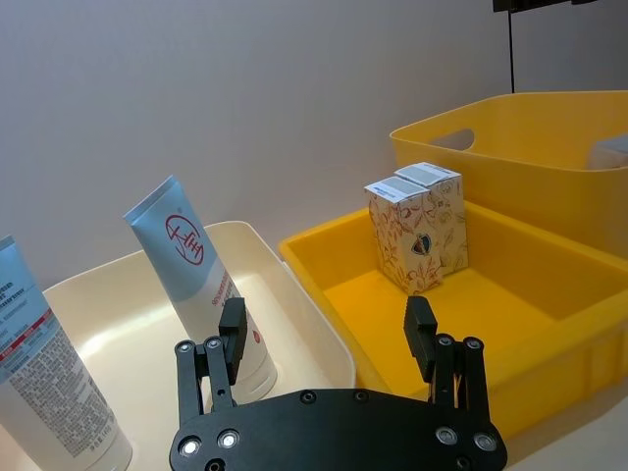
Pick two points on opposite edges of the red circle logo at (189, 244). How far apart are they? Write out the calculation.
Physical span ≈ 3.8 cm
Edge pixels: (172, 214), (200, 263)
Span in the image = √((200 − 172)² + (263 − 214)²) = 56 px
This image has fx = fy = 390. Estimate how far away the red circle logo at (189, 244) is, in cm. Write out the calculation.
Distance = focal length × physical span ÷ span in the image = 390 × 3.8 ÷ 56 = 26.5 cm
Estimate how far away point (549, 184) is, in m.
0.277
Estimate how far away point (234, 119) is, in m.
0.442
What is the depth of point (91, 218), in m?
0.423
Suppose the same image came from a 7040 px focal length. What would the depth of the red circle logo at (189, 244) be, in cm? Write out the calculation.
Distance = focal length × physical span ÷ span in the image = 7040 × 3.8 ÷ 56 = 477.7 cm
